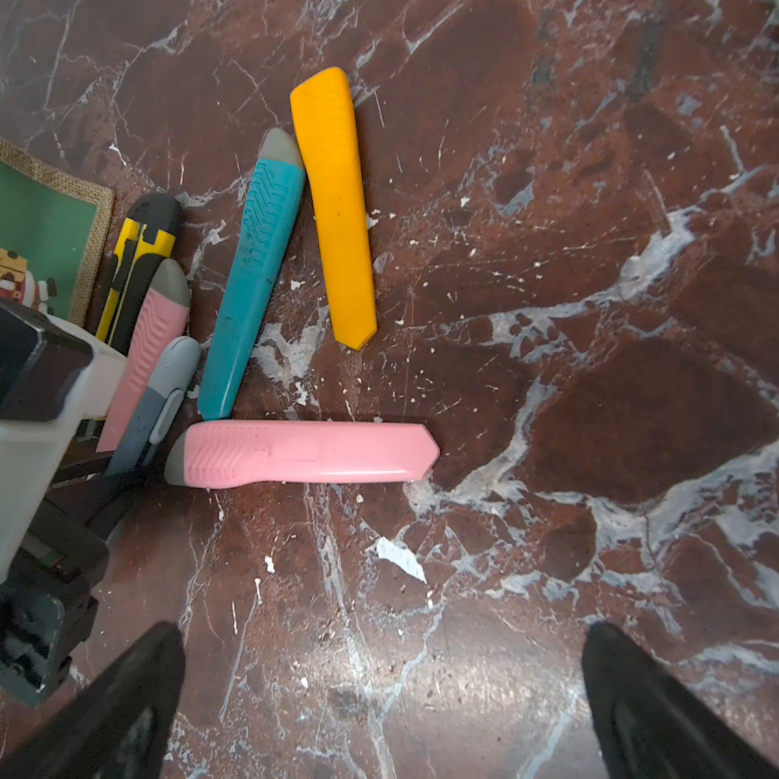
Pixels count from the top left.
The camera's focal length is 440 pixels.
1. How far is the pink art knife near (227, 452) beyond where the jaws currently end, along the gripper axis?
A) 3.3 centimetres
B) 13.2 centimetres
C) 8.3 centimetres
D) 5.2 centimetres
B
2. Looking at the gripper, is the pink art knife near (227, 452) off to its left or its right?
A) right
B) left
B
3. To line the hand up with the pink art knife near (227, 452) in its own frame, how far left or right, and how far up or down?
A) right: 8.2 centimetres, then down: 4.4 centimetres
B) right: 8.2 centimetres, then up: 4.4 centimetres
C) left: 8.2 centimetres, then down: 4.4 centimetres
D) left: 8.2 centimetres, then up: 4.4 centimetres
C
